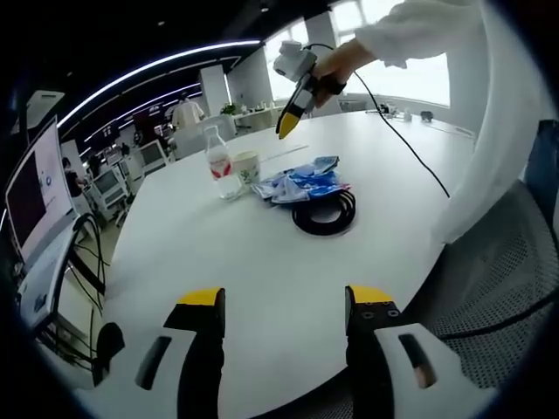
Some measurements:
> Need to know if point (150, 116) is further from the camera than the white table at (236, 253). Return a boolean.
true
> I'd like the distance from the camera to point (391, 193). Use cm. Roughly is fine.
34 cm
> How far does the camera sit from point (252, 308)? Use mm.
197 mm
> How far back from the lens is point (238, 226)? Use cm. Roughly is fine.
34 cm
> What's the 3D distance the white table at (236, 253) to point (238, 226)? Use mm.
70 mm
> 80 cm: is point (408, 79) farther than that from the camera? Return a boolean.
true
